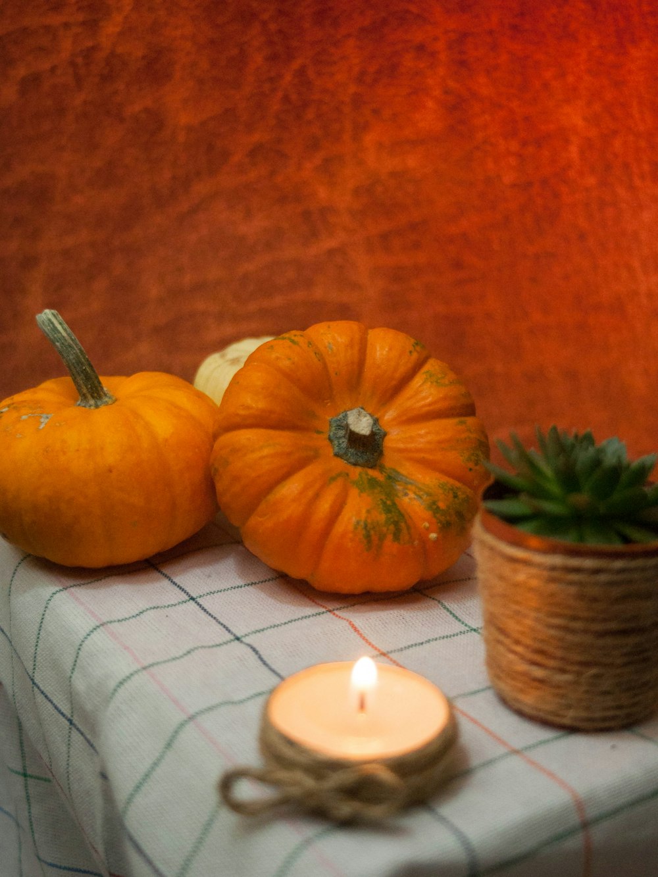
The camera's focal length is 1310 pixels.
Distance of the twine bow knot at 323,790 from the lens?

14.6 inches.

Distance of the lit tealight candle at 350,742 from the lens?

15.1 inches.

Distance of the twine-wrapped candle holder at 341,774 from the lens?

14.6 inches.

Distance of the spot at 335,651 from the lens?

18.3 inches.

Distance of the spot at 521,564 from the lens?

15.9 inches.

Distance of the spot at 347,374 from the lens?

20.6 inches.

